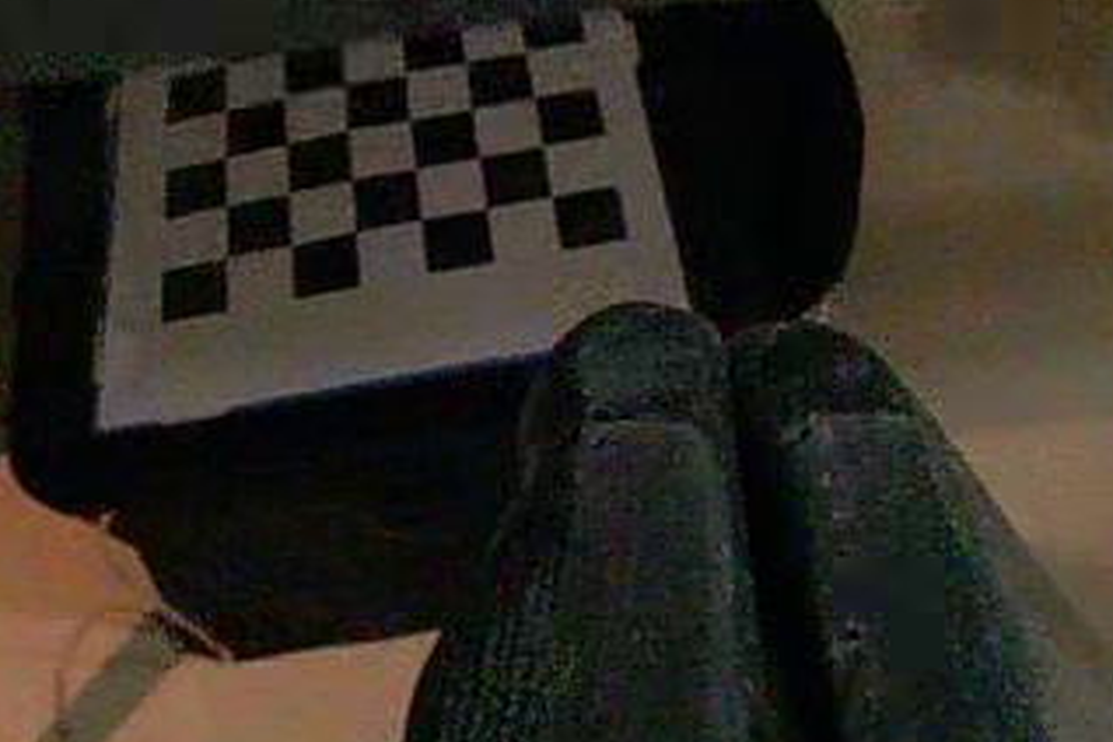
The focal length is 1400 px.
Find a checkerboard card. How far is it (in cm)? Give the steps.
Pixel: (386, 208)
Edge pixels: (110, 256), (655, 165)
Size in the image = √((655 - 110)² + (256 - 165)²) = 553 px
Real size ≈ 26.4 cm
Distance = focal length × real size / size in the image = 1400 × 26.4 / 553 = 66.8 cm
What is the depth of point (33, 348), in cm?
64.0
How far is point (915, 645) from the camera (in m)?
0.063
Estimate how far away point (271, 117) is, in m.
0.706
